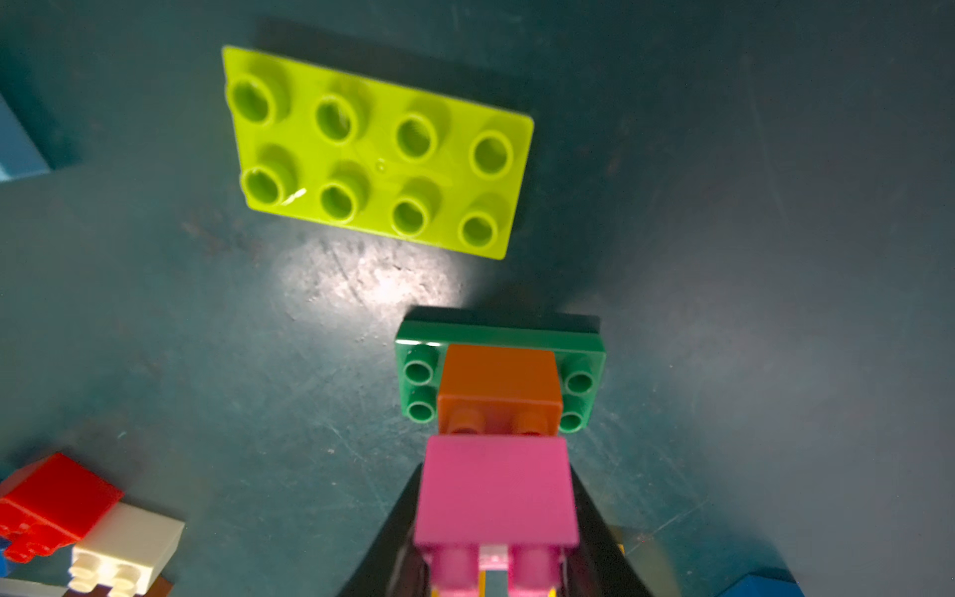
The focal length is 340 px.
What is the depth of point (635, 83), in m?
0.076
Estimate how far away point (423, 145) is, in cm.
7.3
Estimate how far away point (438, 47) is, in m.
0.073
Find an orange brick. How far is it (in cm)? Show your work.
Position in the image: (499, 392)
Endpoints: (439, 389), (560, 390)
Size in the image = √((560 - 439)² + (390 - 389)²) = 121 px
True size ≈ 3.1 cm
Depth = focal length × true size / size in the image = 340 × 3.1 / 121 = 8.7 cm
